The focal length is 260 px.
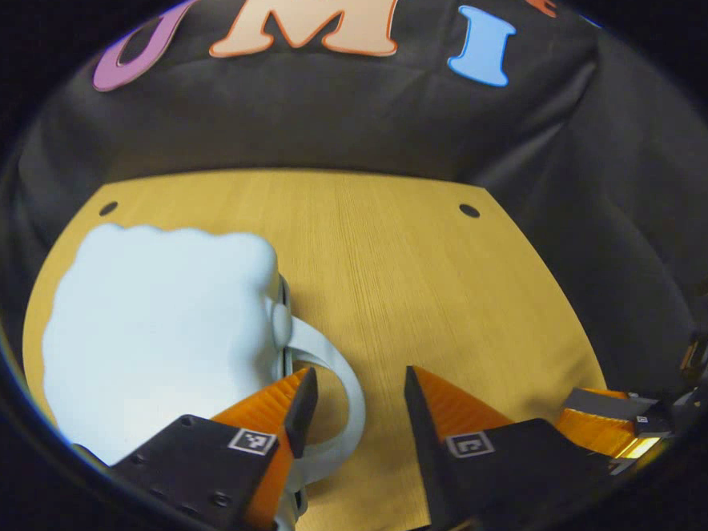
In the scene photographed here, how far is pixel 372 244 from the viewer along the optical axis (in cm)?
41.2

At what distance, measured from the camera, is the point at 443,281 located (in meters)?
0.381

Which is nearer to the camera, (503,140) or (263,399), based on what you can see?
(263,399)

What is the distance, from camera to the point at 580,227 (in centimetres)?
52.9

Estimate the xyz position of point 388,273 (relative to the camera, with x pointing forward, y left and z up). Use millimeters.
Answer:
(376, -50, -13)

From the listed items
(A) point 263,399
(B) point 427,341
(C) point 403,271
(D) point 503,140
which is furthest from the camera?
(D) point 503,140

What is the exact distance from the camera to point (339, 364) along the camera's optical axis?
8.55 inches

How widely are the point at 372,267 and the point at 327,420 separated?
9.75 inches

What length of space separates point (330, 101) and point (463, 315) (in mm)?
492

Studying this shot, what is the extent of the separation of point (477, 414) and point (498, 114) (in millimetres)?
663

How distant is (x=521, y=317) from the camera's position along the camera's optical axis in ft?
1.162

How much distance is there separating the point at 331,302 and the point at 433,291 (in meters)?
0.151

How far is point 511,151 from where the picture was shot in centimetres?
53.0

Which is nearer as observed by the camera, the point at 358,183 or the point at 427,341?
the point at 427,341

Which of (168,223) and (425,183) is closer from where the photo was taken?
(168,223)

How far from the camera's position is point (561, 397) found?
0.255 metres

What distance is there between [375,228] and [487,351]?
11.41 inches

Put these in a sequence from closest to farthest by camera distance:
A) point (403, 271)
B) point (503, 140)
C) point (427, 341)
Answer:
1. point (427, 341)
2. point (403, 271)
3. point (503, 140)

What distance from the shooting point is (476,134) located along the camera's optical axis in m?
0.483

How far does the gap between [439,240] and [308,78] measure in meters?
0.429

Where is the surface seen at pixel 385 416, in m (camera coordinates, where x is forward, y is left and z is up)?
(0.235, -0.033, -0.187)

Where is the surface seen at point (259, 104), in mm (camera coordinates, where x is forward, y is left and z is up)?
(374, 185, 348)

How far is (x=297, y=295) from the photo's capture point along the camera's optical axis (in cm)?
32.8
